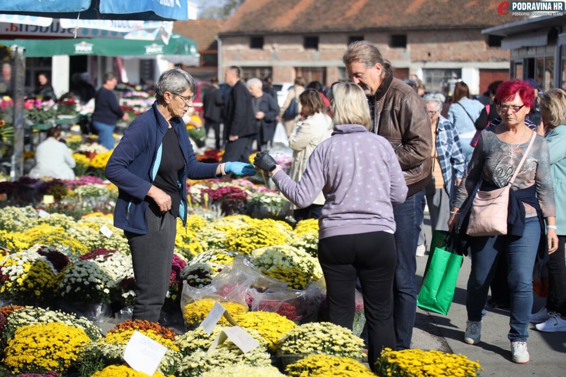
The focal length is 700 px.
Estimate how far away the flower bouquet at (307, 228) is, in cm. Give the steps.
Edges: (293, 229), (318, 225)
True size ≈ 25.6 cm
Apparent size = √((318 − 293)² + (229 − 225)²) = 25 px
Depth = focal length × true size / apparent size = 700 × 25.6 / 25 = 716.8 cm
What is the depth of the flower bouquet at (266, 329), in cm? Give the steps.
Edges: (234, 317), (275, 350)
True size ≈ 33.0 cm
Apparent size = √((275 − 234)² + (350 − 317)²) = 53 px
Depth = focal length × true size / apparent size = 700 × 33.0 / 53 = 435.8 cm
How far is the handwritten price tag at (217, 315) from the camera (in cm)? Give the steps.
Edges: (216, 301), (235, 326)
True size ≈ 18.2 cm
Apparent size = √((235 − 216)² + (326 − 301)²) = 31 px
Depth = focal length × true size / apparent size = 700 × 18.2 / 31 = 411.0 cm
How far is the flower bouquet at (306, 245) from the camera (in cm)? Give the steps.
Edges: (289, 244), (317, 244)
True size ≈ 25.1 cm
Apparent size = 317 − 289 = 28 px
Depth = focal length × true size / apparent size = 700 × 25.1 / 28 = 627.5 cm
